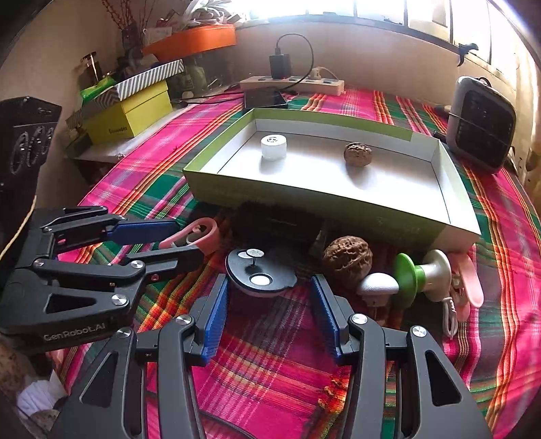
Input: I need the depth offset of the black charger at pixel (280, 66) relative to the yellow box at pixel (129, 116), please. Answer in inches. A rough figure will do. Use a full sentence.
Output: Relative to the camera, the black charger at pixel (280, 66) is deeper than the yellow box at pixel (129, 116) by 3 inches.
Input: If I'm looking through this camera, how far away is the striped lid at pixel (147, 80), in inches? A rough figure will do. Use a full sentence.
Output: The depth at the striped lid at pixel (147, 80) is 12 inches.
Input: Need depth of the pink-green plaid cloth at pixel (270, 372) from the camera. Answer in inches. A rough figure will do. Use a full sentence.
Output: From the viewpoint of this photo, the pink-green plaid cloth at pixel (270, 372) is 4 inches away.
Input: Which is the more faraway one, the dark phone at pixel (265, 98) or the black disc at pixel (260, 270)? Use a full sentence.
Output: Between the dark phone at pixel (265, 98) and the black disc at pixel (260, 270), the more distant from the lens is the dark phone.
